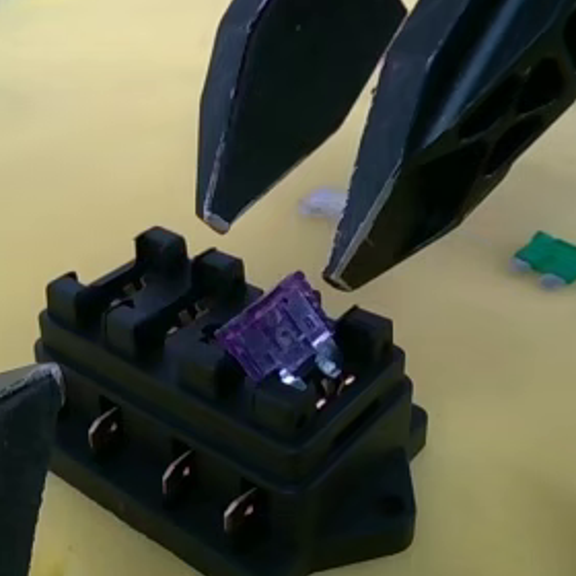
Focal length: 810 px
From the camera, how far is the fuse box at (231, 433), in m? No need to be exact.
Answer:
0.13 m
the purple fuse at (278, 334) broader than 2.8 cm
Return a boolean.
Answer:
false
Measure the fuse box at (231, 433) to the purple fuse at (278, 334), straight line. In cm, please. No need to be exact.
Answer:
2 cm
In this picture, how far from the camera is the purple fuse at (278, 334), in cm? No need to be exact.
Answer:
13 cm
